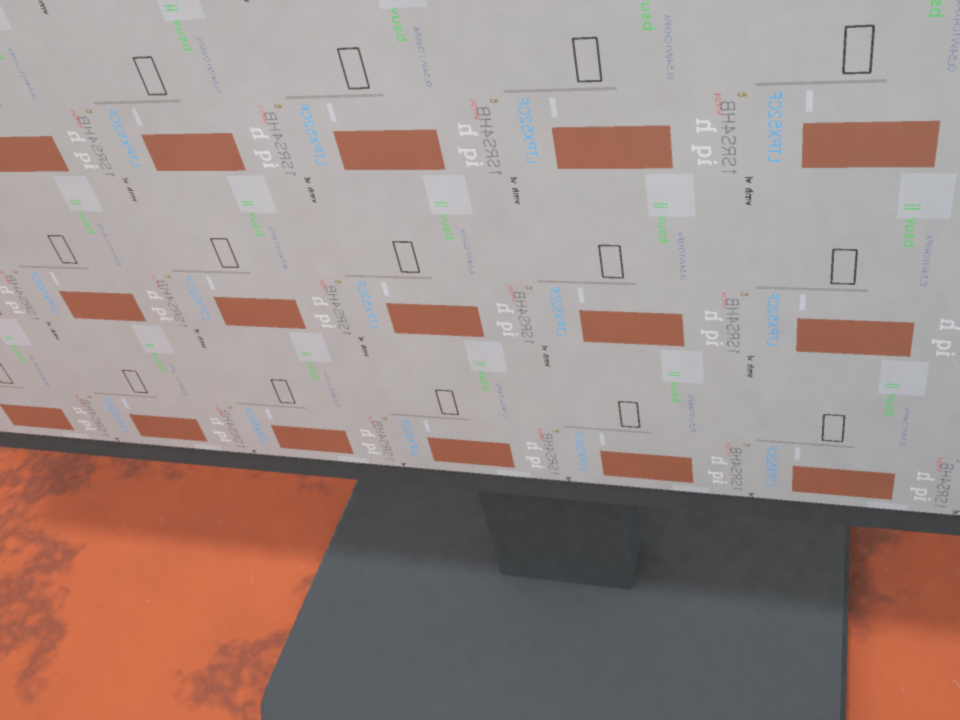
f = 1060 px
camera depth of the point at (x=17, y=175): 33.9 cm
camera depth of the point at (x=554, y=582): 43.6 cm
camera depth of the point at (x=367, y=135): 29.2 cm
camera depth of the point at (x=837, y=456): 33.0 cm
